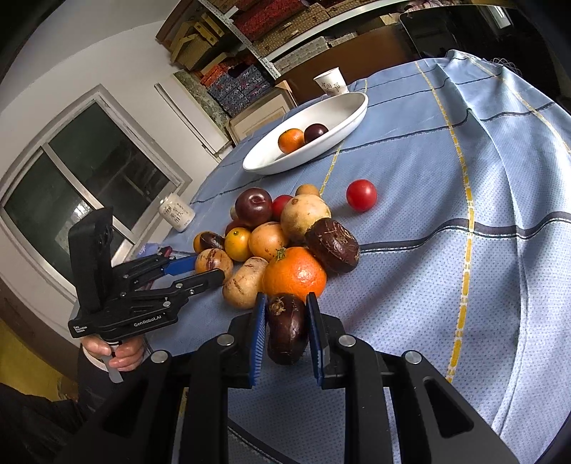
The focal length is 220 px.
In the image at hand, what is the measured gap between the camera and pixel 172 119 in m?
1.298

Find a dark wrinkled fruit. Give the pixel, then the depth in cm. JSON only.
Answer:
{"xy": [286, 326], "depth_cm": 10.2}

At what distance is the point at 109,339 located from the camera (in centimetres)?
12.9

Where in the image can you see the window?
[86,172]

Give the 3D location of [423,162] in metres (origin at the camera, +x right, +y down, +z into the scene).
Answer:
(0.131, -0.078, 0.171)

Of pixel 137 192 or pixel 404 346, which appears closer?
pixel 404 346

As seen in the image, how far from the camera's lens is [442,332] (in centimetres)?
8.7

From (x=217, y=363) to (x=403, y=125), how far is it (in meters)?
0.314

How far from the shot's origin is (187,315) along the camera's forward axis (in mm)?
236

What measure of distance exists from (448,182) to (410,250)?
0.244 feet

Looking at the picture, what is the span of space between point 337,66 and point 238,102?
0.881 m

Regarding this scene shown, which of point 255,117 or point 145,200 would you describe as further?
point 255,117

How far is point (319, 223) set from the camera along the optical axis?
0.153 meters

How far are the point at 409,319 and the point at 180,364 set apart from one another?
11.2 centimetres

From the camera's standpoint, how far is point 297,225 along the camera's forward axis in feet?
0.607

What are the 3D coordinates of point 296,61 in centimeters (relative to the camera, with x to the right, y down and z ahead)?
(6.0, -117.7, 105.7)

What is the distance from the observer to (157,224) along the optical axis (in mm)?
1294

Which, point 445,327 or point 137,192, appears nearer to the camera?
point 445,327

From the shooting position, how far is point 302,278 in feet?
0.451
